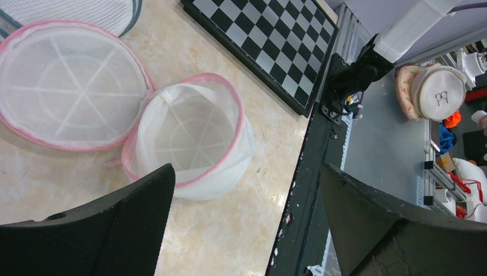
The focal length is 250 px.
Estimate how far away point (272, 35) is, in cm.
50.6
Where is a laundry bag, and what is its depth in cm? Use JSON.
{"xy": [193, 135], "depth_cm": 38.1}
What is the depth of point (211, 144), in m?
0.393
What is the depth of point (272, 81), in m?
0.477
